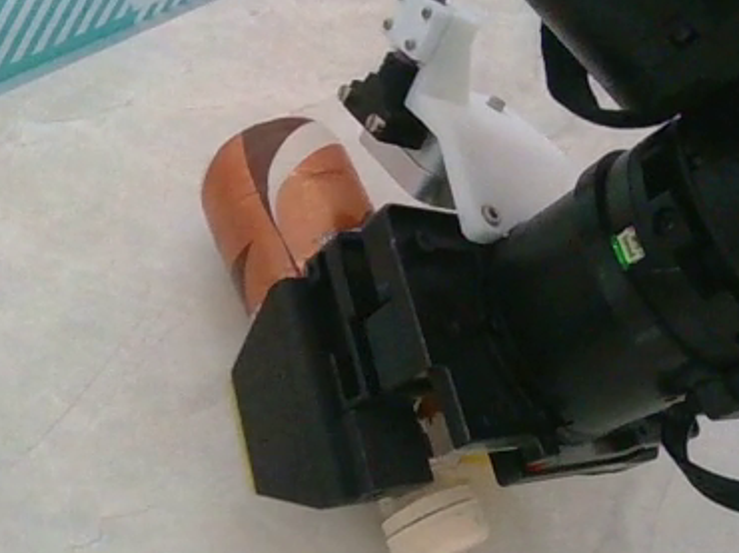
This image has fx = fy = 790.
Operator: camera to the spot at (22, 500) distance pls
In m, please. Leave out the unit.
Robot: 0.252
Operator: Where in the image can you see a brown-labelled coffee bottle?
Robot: (286, 206)
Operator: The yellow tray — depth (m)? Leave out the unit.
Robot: not found
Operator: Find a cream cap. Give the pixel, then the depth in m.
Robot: (436, 530), 0.237 meters
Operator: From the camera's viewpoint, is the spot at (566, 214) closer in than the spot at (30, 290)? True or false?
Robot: true
